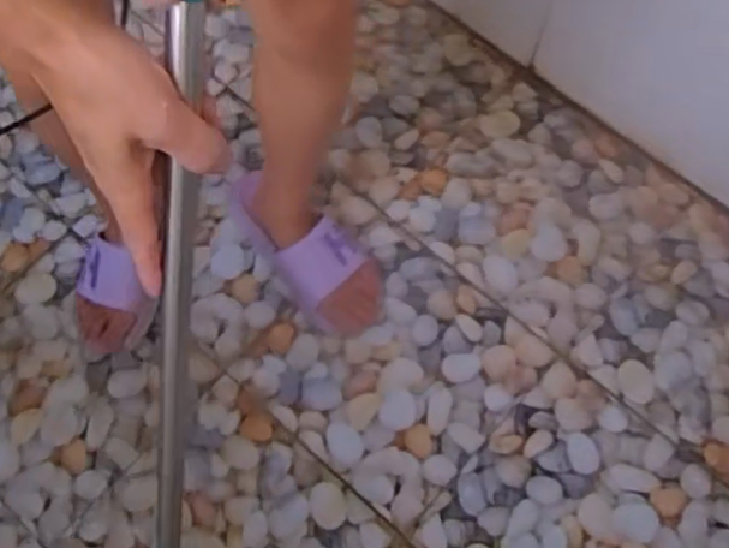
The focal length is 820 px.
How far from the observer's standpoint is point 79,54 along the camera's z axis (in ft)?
1.237

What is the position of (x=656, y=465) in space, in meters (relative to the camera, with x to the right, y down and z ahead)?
(0.355, 0.234, 1.011)

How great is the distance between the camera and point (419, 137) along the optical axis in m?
1.217

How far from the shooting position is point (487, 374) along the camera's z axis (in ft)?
3.471

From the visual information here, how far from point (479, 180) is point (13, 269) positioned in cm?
65.8

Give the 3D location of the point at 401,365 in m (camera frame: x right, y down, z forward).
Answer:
(0.048, 0.120, 1.068)

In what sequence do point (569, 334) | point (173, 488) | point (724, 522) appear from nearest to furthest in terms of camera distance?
point (173, 488) < point (724, 522) < point (569, 334)

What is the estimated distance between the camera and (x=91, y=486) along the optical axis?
0.996 metres

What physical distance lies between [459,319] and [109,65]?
2.495 feet

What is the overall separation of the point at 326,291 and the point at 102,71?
2.207ft

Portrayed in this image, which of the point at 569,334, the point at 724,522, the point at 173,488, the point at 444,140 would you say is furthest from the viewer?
the point at 444,140

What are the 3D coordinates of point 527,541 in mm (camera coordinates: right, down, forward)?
(193, 317, 970)

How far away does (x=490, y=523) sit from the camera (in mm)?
980

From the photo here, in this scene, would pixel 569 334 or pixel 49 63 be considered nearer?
pixel 49 63

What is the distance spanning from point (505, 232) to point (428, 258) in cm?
11.1

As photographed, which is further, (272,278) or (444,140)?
(444,140)

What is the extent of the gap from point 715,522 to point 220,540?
1.930ft

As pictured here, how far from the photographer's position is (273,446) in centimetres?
101.5

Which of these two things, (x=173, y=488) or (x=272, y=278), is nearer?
(x=173, y=488)

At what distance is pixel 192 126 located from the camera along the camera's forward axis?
405mm

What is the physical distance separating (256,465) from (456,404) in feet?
0.867

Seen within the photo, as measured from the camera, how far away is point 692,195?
3.820 ft

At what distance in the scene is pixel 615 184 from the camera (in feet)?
3.813
